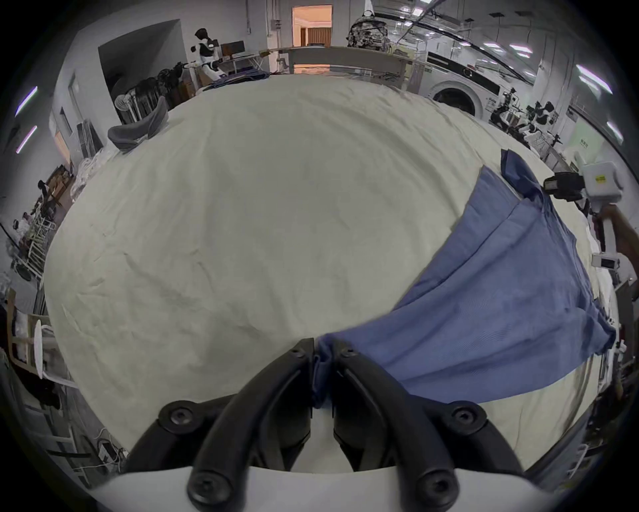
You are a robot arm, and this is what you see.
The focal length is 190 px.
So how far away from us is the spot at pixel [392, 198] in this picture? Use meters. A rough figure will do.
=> Approximately 0.18 m
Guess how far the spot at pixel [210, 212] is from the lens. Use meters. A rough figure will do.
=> Approximately 0.16 m
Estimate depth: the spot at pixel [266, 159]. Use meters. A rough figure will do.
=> Approximately 0.20 m
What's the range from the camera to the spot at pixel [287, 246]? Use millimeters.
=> Approximately 148 mm
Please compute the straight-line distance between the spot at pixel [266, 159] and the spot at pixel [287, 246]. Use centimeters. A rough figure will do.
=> Approximately 12 cm
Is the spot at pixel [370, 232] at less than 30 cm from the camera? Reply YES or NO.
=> YES
